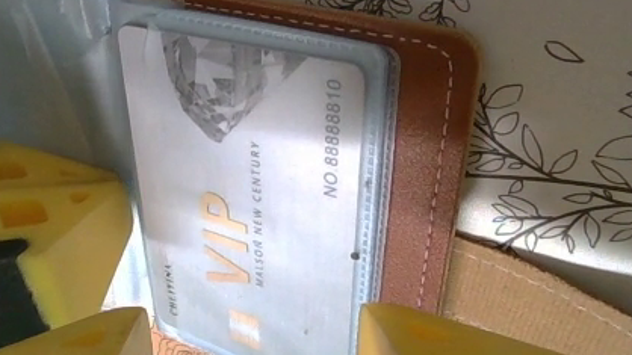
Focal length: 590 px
How far from the tips of my gripper is the credit card at pixel (259,169)?
Answer: 0.035 m
